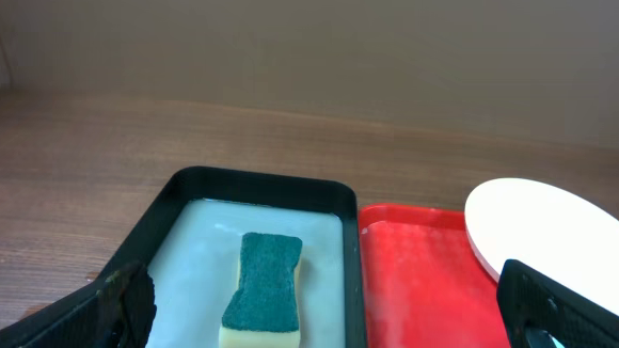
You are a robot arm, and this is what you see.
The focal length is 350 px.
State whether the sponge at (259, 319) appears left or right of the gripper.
Confirmed: left.
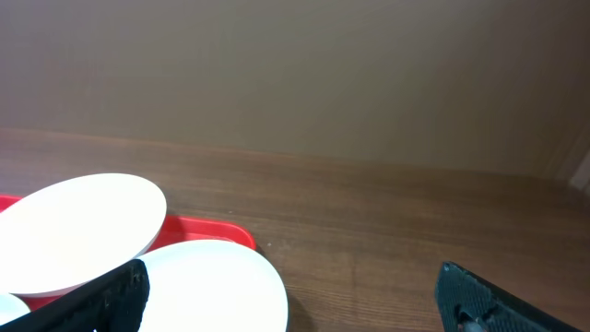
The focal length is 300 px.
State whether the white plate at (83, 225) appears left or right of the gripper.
Confirmed: left.
